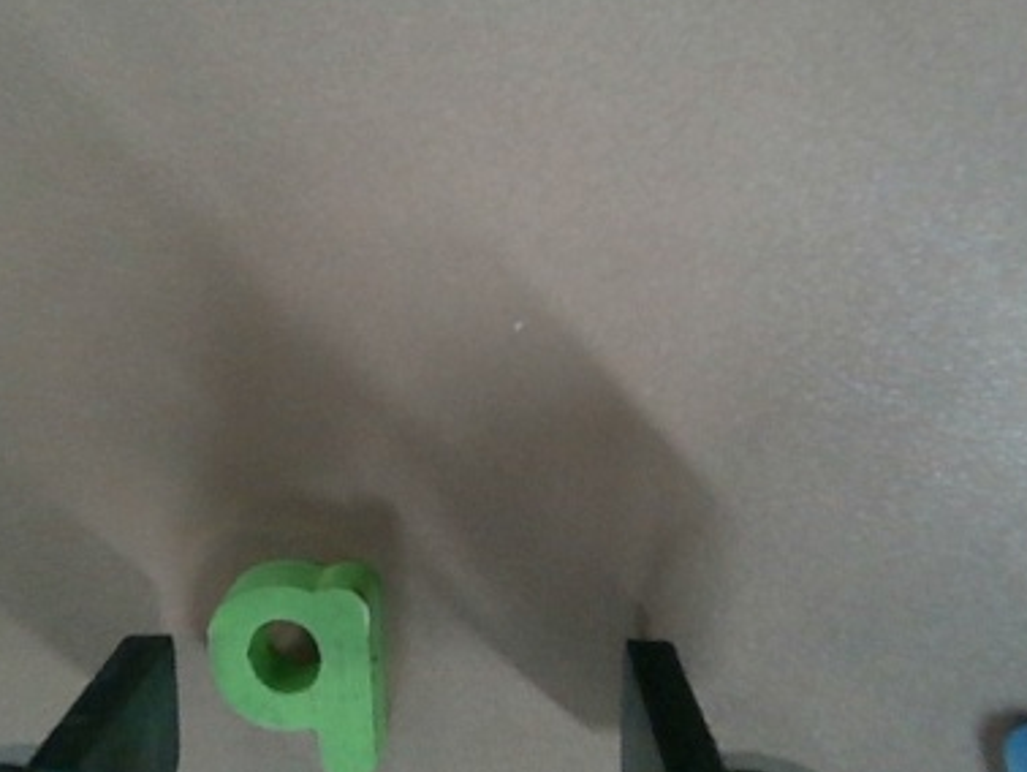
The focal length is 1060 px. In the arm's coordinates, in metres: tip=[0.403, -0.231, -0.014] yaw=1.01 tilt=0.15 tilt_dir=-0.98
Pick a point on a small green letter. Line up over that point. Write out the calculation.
Small green letter: at (294, 632)
Where the gripper would land: (396, 722)
Offset right in the picture: about -0.014 m
Offset up in the picture: about 0.018 m
Picture right, in the arm's axes = (cos(yaw), sin(yaw)) = (cos(1.01), sin(1.01)) = (0.532, 0.847)
Picture up, in the arm's axes = (-sin(yaw), cos(yaw)) = (-0.847, 0.532)
Move = offset right * picture right + offset up * picture up = -0.014 * (0.532, 0.847) + 0.018 * (-0.847, 0.532) = (-0.023, -0.002) m
Target = tip + move = (0.403, -0.231) + (-0.023, -0.002) = (0.380, -0.233) m
Distance to move = sqrt((-0.023)^2 + (-0.002)^2) = 0.023 m
Lined up before the move (within 0.02 m)? 0.023 >= 0.02, so no
